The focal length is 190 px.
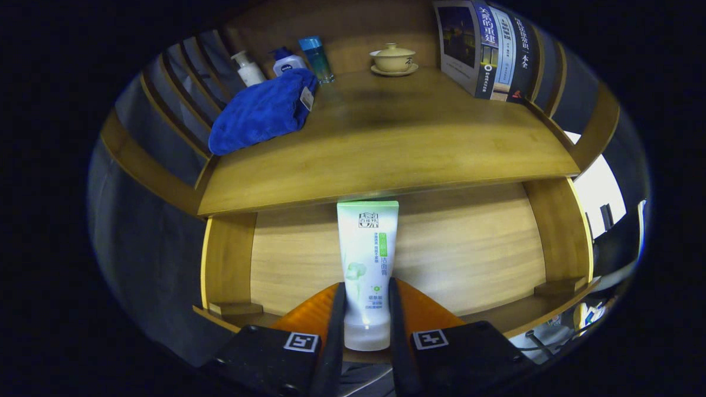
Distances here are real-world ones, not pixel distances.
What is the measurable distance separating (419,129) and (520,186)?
0.787 ft

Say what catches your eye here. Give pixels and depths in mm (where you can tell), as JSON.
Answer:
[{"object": "wooden countertop", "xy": [397, 147], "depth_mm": 196}, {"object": "clear blue bottle", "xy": [316, 58]}, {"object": "open drawer", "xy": [456, 248], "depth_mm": 241}, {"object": "white pump bottle", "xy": [248, 68]}, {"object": "blue towel", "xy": [261, 112], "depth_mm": 226}, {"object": "saucer", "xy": [394, 72], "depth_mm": 284}]

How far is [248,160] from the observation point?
0.255 m

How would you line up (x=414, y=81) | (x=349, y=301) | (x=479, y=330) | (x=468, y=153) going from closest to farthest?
1. (x=479, y=330)
2. (x=349, y=301)
3. (x=468, y=153)
4. (x=414, y=81)

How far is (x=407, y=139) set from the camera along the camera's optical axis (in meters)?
0.199

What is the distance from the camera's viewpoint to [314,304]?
102 millimetres

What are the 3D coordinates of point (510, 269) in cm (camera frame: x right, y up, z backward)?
(23.7, -12.1, -20.1)

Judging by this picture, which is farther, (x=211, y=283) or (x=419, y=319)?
(x=211, y=283)

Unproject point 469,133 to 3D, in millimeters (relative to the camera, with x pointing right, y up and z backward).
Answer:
(134, 90, -185)

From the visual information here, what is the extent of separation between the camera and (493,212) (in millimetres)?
249

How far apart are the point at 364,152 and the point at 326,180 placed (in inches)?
2.12

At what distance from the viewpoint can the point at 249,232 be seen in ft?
1.064

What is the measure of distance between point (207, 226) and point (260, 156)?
0.150m

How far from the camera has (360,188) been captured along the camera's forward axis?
0.593ft

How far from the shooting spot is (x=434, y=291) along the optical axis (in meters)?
0.219

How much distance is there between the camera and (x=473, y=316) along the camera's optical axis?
177 mm

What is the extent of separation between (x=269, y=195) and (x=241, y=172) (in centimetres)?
8.6

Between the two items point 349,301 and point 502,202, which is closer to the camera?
point 349,301
